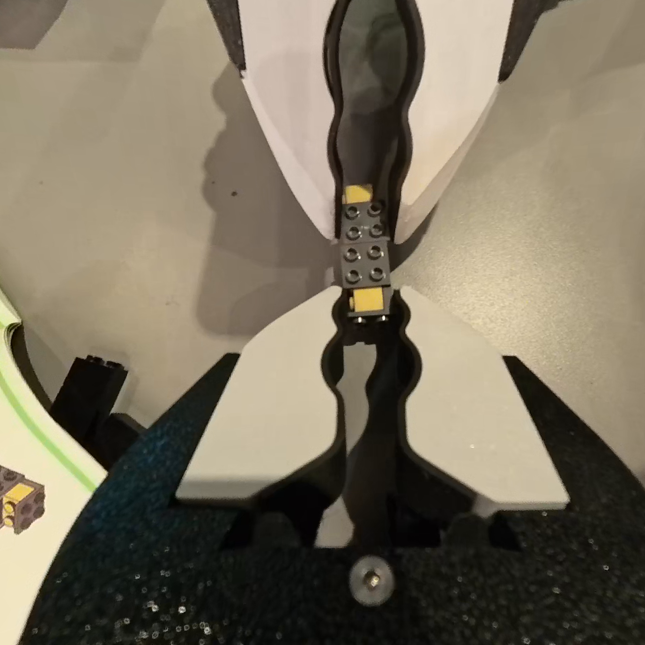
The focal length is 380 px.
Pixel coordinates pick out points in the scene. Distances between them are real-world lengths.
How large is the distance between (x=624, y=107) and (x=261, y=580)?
0.715ft

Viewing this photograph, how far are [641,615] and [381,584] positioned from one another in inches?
1.36

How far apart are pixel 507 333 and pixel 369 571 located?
0.109m

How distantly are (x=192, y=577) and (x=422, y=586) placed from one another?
0.099 ft

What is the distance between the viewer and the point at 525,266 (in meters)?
0.140

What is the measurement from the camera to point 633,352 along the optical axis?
12.6cm

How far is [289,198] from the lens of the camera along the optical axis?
0.536 feet

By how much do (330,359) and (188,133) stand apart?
0.456ft

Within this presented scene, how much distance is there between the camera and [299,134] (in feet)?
0.361

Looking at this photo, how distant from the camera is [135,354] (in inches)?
6.08

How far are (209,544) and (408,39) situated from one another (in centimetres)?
12.8

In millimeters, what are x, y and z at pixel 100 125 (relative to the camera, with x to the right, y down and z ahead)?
(-100, -91, 187)

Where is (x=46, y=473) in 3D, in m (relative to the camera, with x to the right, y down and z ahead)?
(-0.086, 0.048, 0.132)

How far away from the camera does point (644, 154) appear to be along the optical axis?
0.145 meters

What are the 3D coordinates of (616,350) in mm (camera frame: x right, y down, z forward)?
(109, 10, 127)

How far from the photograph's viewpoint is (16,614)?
0.423ft

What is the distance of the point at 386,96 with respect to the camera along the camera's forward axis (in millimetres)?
171

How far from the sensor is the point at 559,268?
138mm
